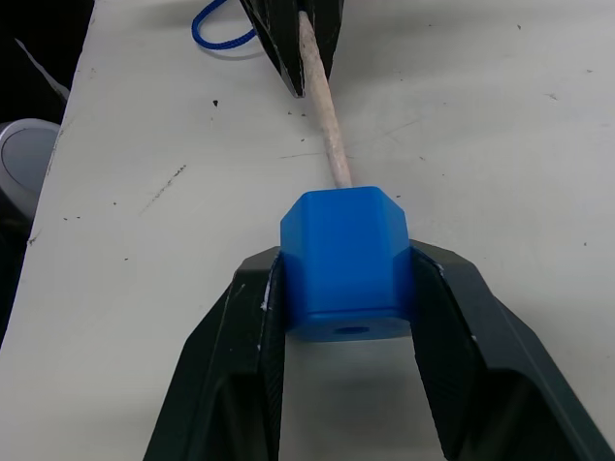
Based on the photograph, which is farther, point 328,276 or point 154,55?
point 154,55

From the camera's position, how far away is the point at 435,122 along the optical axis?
4.81 inches

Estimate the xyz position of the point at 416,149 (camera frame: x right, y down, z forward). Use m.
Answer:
(0.034, -0.025, 0.118)

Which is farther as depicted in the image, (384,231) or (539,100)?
(539,100)

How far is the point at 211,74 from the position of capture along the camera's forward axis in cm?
14.0

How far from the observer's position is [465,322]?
63mm

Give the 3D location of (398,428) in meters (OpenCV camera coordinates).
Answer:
(0.020, 0.043, 0.082)

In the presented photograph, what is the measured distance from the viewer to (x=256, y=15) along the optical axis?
100 millimetres

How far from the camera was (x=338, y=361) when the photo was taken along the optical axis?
0.304 feet

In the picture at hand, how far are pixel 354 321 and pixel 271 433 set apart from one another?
0.025 metres

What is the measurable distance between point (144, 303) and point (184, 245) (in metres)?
0.019

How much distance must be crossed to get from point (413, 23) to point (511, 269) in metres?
0.098

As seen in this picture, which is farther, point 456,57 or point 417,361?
point 456,57

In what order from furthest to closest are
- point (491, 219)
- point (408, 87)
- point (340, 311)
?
point (408, 87) → point (491, 219) → point (340, 311)

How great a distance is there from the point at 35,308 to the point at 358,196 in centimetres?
9.6

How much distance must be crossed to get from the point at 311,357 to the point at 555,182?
0.284ft

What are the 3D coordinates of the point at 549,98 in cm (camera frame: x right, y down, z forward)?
(8.0, -4.4, 12.3)

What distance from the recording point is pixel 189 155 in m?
0.125

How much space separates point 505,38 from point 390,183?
0.075 metres

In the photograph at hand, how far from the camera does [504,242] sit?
0.339ft

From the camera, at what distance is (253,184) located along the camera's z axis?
118 millimetres

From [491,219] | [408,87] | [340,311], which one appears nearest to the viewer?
[340,311]

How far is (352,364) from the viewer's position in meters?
0.092
